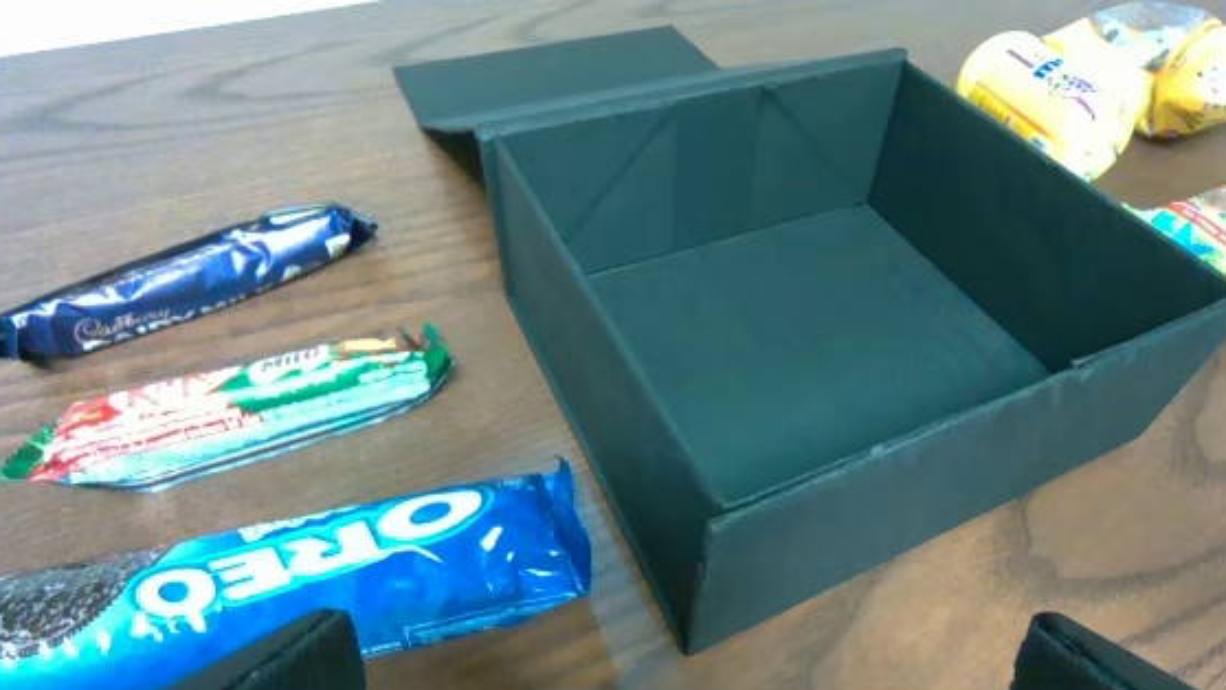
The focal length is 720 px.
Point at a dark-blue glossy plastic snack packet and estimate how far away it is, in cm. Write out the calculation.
Pixel: (216, 271)
Opposite edges: (168, 248), (192, 317)
Size in pixels = sqrt((192 - 168)**2 + (317 - 248)**2) = 73 px
Physical size ~ 2.8 cm
Depth = focal length * physical size / size in pixels = 720 * 2.8 / 73 = 27.6 cm
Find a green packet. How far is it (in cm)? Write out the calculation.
Pixel: (185, 427)
Opposite edges: (211, 371), (234, 465)
Size in pixels = sqrt((234 - 211)**2 + (465 - 371)**2) = 97 px
Physical size ~ 3.4 cm
Depth = focal length * physical size / size in pixels = 720 * 3.4 / 97 = 25.2 cm
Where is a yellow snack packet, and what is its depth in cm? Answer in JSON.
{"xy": [1211, 73], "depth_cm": 40.8}
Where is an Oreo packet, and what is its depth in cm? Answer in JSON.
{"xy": [444, 561], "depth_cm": 19.7}
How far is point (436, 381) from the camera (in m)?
0.271
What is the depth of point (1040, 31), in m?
0.555
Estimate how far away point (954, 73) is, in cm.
49.9
